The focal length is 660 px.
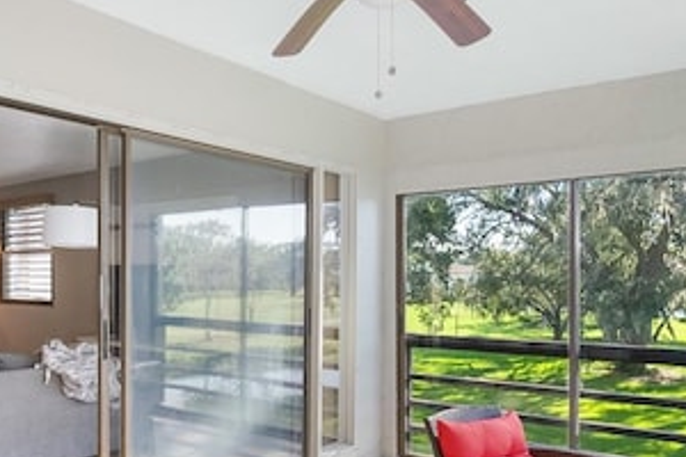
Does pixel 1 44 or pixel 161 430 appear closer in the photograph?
pixel 1 44

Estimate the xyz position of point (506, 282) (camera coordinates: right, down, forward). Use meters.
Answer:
(1.13, 0.40, 4.92)

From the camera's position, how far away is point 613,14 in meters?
3.46

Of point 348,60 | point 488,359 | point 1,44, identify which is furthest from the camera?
point 488,359

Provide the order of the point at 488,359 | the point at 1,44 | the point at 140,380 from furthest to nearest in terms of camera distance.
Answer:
the point at 488,359, the point at 140,380, the point at 1,44

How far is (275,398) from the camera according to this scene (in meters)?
4.32

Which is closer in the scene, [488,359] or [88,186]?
[488,359]

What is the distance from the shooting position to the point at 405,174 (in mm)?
5283

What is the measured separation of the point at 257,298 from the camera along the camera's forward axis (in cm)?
418

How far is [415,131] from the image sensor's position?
5.27 m

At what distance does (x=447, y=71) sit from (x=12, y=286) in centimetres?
599

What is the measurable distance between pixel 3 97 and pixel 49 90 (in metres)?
0.22

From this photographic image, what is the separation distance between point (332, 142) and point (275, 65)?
2.94ft

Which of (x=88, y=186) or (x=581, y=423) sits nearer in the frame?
(x=581, y=423)

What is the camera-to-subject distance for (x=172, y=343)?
3544mm

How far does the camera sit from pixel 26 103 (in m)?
2.81

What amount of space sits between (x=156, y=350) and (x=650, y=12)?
2907mm

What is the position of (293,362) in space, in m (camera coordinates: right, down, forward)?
(-0.35, 0.93, 4.50)

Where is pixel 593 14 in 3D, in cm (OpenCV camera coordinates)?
(114, -98, 345)

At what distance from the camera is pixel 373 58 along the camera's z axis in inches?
157

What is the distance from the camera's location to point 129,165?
3.30 metres

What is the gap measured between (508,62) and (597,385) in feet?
7.02

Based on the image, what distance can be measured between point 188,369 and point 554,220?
2.66m
